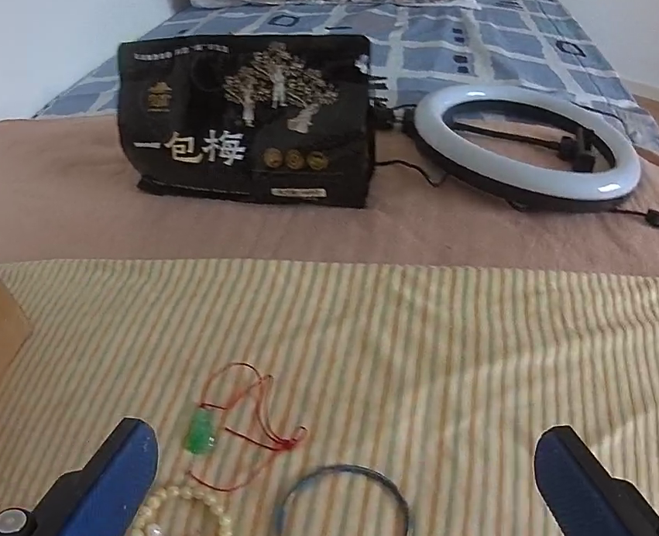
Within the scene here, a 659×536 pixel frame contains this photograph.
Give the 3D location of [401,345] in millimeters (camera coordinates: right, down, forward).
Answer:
(47, 50, 304)

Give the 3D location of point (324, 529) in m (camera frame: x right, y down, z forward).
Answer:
(-0.004, 0.138, 0.225)

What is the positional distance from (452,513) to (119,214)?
0.384 metres

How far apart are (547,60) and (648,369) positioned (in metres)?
0.664

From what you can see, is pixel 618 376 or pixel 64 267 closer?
pixel 618 376

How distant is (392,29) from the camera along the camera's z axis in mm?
834

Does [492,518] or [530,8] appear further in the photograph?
[530,8]

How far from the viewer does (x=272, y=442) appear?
0.862 feet

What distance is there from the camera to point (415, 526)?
223 mm

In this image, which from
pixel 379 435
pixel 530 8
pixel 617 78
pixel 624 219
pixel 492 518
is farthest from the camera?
pixel 530 8

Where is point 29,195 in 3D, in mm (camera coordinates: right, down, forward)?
(-346, -86, 468)

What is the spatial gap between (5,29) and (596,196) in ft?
2.849

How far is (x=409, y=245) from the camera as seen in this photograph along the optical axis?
14.92 inches

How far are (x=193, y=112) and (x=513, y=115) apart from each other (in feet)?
1.220

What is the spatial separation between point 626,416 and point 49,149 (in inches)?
26.73

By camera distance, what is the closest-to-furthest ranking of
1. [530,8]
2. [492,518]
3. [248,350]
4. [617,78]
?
[492,518] < [248,350] < [617,78] < [530,8]

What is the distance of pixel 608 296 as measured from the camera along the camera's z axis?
32.0cm

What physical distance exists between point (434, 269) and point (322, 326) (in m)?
0.095

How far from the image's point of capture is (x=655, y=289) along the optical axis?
0.320 m

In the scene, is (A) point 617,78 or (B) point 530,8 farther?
(B) point 530,8

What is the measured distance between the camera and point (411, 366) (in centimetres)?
29.2

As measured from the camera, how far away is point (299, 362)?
301mm

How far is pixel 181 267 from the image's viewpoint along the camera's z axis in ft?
1.194
